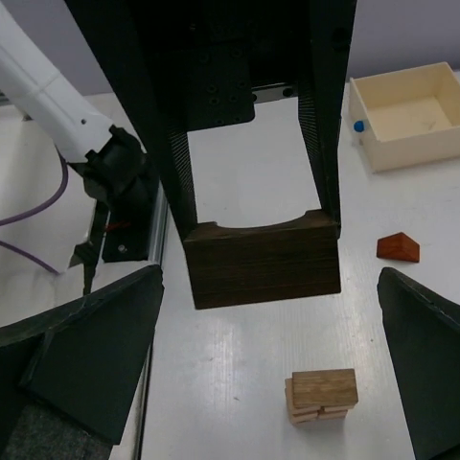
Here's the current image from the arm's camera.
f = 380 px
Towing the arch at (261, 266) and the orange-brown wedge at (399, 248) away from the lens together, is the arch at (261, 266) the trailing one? yes
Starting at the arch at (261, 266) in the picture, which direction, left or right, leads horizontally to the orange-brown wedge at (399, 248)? right
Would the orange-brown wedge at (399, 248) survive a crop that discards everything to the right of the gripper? no
